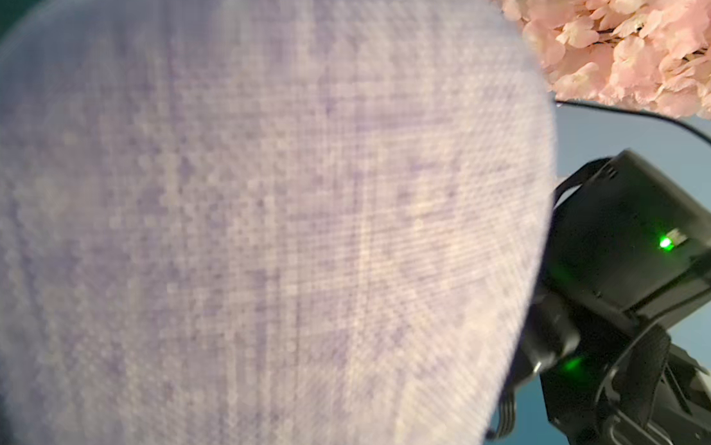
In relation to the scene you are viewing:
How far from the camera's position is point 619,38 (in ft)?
1.20

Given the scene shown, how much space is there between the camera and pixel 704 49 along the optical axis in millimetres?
355

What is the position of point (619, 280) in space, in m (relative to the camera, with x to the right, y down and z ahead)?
(0.129, 0.026, 0.244)

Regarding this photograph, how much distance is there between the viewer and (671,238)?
0.760 feet

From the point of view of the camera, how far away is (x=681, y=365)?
29.1cm

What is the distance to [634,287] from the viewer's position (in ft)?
0.80

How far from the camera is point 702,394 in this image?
0.28 metres

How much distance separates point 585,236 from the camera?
246 mm

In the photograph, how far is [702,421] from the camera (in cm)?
26.7

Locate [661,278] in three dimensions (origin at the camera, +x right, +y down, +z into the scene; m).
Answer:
(0.145, 0.024, 0.239)

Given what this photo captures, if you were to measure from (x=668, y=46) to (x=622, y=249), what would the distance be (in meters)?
0.21

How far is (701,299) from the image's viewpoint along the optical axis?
0.24 meters

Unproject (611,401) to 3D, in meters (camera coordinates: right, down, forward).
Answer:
(0.126, 0.083, 0.250)
